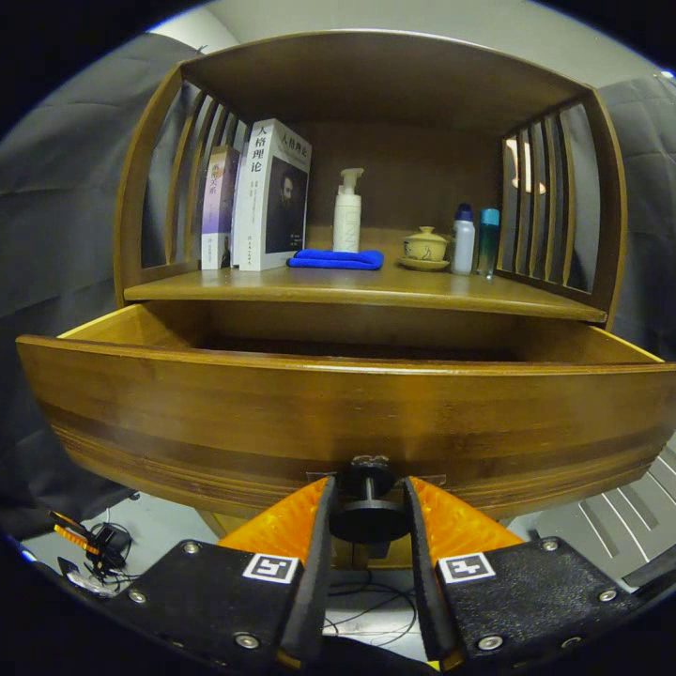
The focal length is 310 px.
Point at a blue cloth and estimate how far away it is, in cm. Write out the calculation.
Position in the image: (312, 256)
Opposite edges: (289, 259), (383, 259)
Apparent size = 383 - 289 = 94 px
True size ≈ 14.0 cm
Distance = focal length * true size / apparent size = 310 * 14.0 / 94 = 46.2 cm
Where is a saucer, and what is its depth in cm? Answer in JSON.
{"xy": [412, 264], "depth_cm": 47.1}
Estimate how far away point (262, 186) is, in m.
0.332
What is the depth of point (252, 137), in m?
0.302
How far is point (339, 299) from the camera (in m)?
0.262
